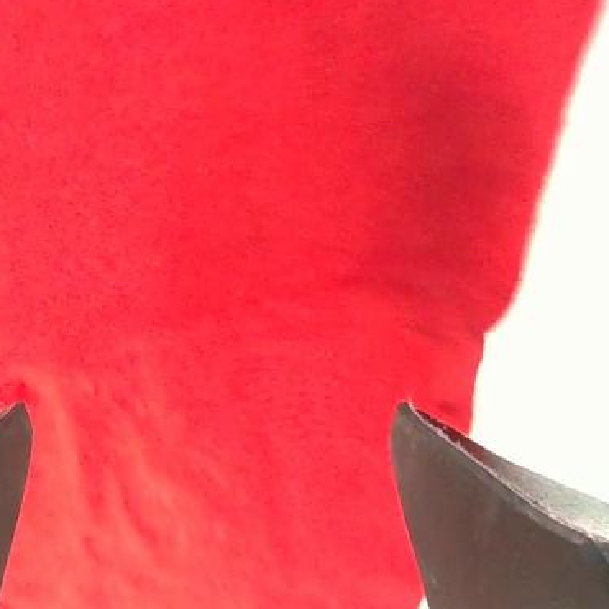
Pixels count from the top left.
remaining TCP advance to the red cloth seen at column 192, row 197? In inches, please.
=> about 2.8in
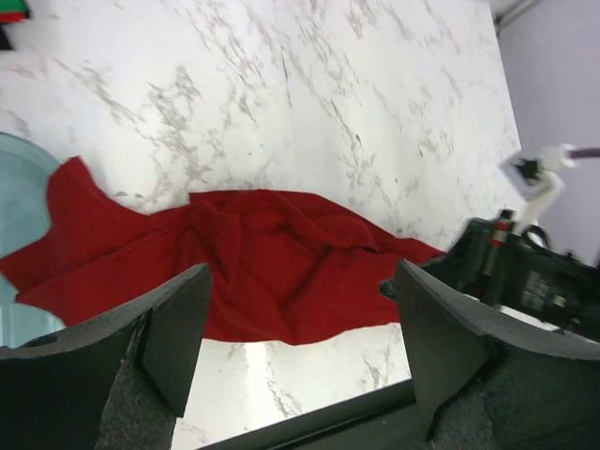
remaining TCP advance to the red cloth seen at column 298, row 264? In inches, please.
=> about 7.4in
